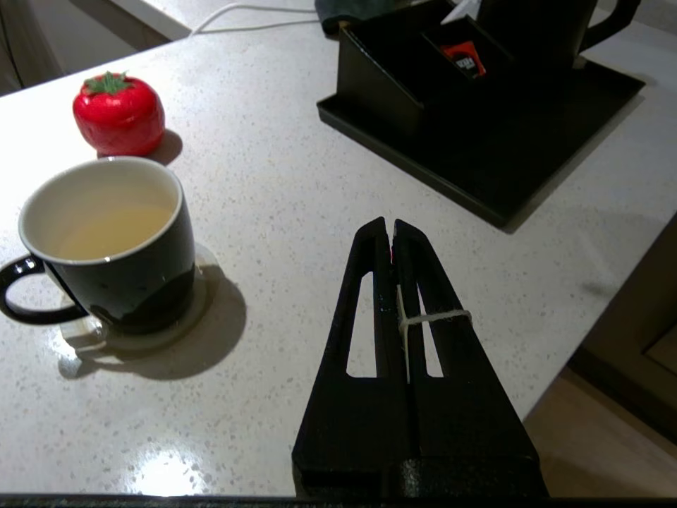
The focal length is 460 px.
depth of the black compartment box at pixel (392, 77) ... 17.0 in.
d_depth(the kettle at pixel (547, 28), pixel (462, 225)) ... 3.1 in.
pixel (211, 285) camera depth ... 14.3 in.
depth reading for the black tray at pixel (532, 141) ... 19.8 in.
additional distance pixel (417, 168) beyond pixel (74, 295) ... 6.6 in.
pixel (41, 22) observed depth ... 46.7 in.
straight-line distance the black tray at pixel (532, 141) to the black compartment box at pixel (392, 77) ... 7.3 in.
pixel (311, 63) camera distance ... 24.1 in.
